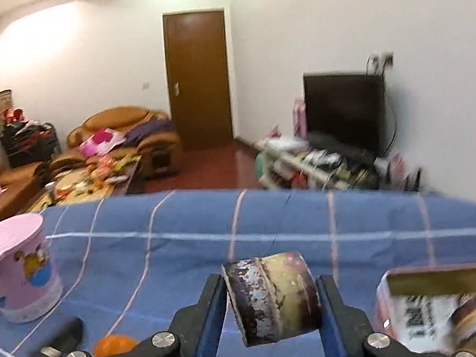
For the brown-and-cream fruit chunk @ (274, 296), the width is 2.9 cm.
Measured from the camera, the brown-and-cream fruit chunk @ (274, 296) is 9.5 cm away.
